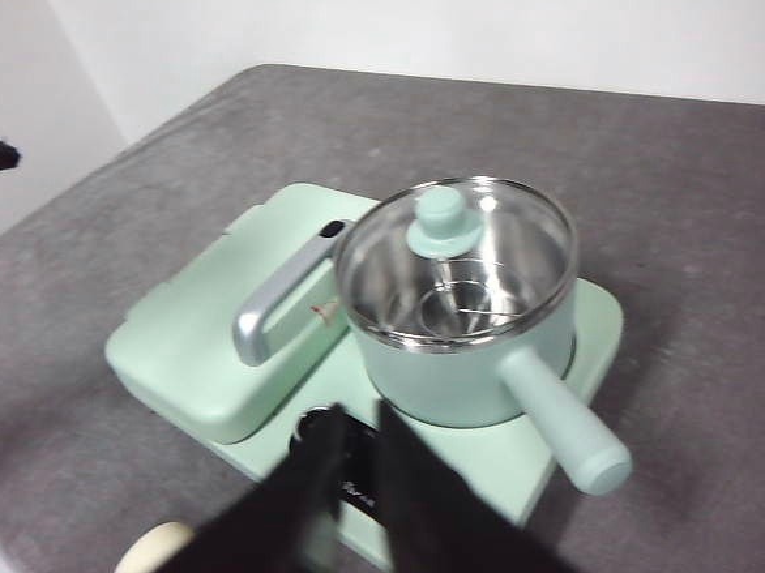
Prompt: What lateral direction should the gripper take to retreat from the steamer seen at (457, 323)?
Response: left

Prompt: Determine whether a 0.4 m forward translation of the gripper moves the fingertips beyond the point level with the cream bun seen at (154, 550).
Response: yes

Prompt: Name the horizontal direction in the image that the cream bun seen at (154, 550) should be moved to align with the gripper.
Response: right

